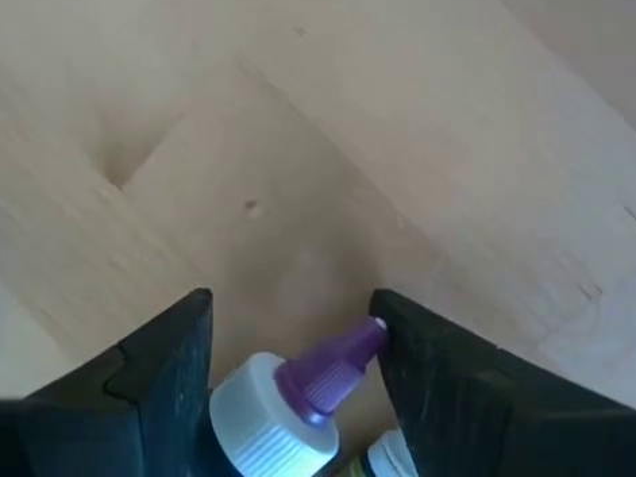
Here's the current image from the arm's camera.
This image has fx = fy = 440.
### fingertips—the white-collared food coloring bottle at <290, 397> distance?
I'd put it at 31 mm.

